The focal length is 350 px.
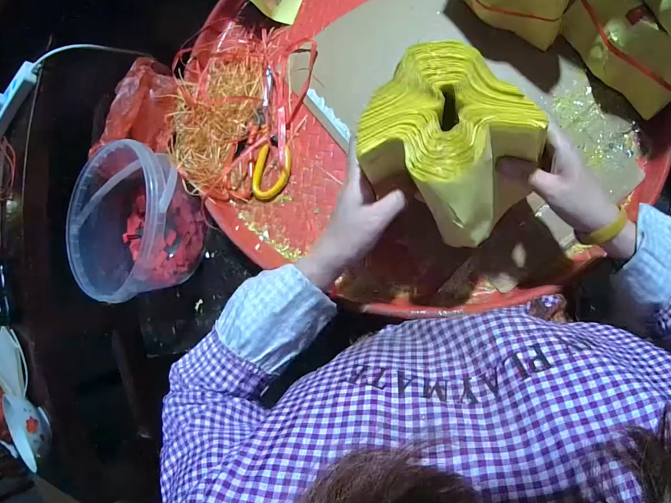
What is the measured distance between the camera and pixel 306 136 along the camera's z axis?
47.2 cm

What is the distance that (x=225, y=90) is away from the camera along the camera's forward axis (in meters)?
0.484

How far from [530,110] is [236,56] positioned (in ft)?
1.554

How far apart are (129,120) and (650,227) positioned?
677mm

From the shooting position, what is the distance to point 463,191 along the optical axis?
242mm

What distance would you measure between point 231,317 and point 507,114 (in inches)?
12.21

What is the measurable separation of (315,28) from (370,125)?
1.099ft

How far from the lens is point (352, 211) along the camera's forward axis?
11.98 inches

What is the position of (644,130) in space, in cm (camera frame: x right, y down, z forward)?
(40.4, -17.4, 31.5)

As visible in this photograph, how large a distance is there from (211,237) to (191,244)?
3.5cm

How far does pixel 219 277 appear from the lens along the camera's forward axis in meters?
0.510

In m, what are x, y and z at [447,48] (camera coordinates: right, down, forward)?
(0.095, -0.187, 0.271)

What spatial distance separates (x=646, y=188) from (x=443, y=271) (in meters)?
0.304

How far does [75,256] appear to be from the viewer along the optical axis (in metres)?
0.447

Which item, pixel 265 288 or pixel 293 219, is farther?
pixel 293 219

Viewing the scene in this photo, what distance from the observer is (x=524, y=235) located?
372mm

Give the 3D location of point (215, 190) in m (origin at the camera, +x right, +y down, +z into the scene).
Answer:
(-0.172, -0.087, 0.478)

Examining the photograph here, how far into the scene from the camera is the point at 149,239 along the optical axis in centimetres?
38.6

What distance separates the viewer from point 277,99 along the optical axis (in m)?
0.479
